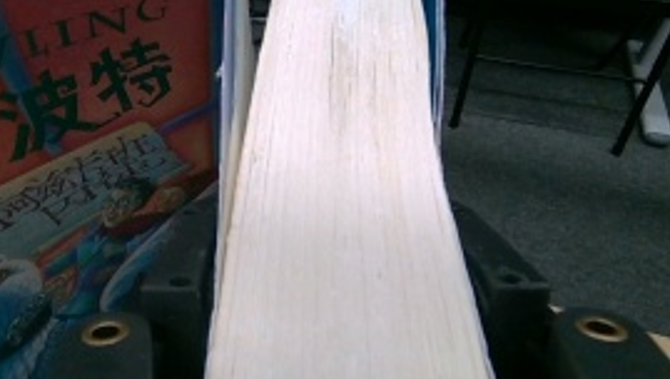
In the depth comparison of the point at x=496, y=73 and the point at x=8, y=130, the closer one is the point at x=8, y=130.
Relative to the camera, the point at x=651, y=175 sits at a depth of 1.45 m.
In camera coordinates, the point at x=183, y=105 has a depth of 0.18 m.
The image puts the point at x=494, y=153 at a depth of 1.47 m.
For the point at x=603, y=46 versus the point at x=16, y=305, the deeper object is the point at x=603, y=46.
